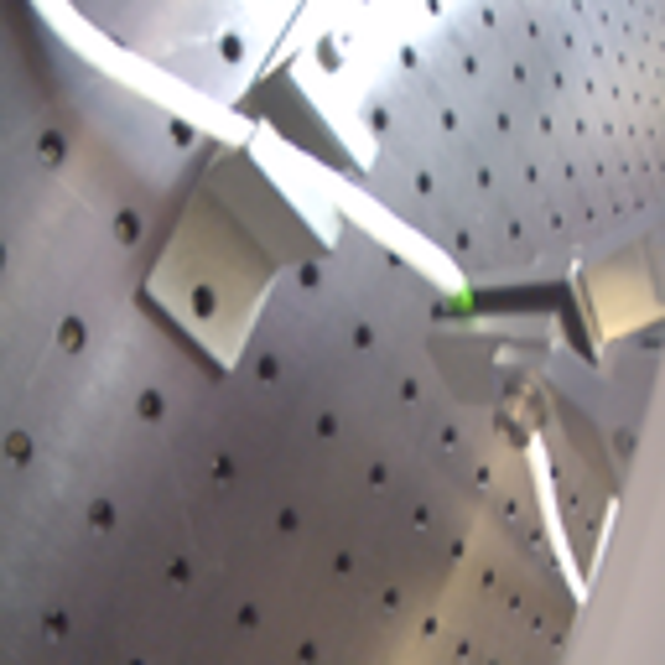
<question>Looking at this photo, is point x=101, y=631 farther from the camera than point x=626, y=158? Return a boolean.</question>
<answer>False</answer>
